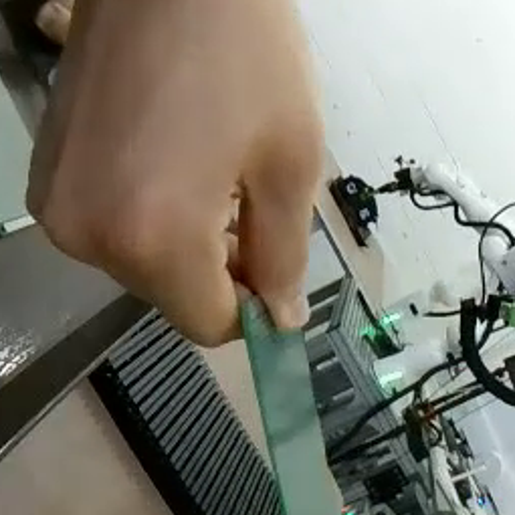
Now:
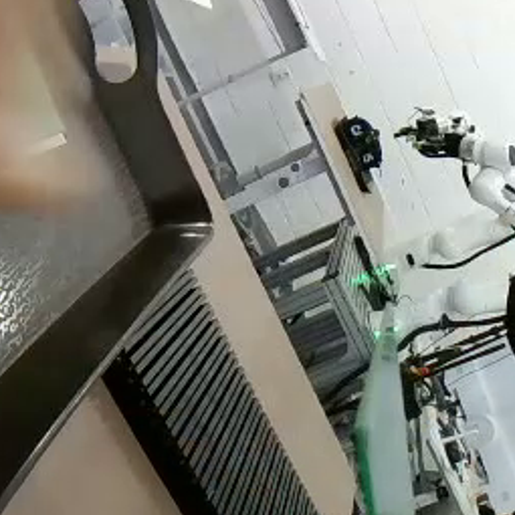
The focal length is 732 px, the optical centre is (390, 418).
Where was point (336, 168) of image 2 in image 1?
[331, 226]
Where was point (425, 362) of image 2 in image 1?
[433, 406]
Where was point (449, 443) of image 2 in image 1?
[458, 481]
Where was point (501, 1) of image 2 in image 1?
[487, 52]
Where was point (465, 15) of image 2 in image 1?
[453, 68]
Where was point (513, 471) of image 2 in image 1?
out of view
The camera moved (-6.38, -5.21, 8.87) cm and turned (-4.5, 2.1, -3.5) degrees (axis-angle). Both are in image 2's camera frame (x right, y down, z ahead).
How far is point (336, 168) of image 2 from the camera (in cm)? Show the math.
Match in image 1: (331, 226)
Lens distortion: too large to triangulate
Depth by eye ~ 208.1 cm
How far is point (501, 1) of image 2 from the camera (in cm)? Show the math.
Match in image 1: (487, 52)
Lens distortion: too large to triangulate
Depth by eye ~ 359.8 cm
